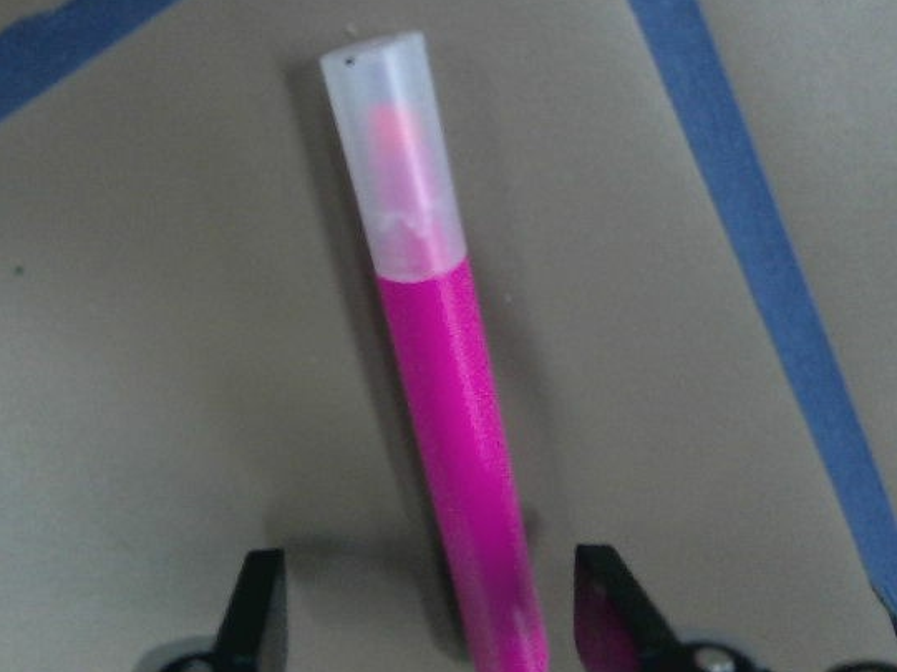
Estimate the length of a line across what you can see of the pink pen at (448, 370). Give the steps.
True size ≈ 1.6 cm
Opposite edges: (401, 382), (489, 360)
Size in pixels = sqrt((489 - 401)^2 + (382 - 360)^2) = 91 px
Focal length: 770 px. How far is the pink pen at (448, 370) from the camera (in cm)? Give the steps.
Depth = focal length * true size / size in pixels = 770 * 1.6 / 91 = 13.5 cm
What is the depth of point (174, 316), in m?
0.133
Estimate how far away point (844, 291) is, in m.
0.144
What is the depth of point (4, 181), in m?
0.121
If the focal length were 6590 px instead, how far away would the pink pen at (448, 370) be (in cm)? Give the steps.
Depth = focal length * true size / size in pixels = 6590 * 1.6 / 91 = 115.9 cm
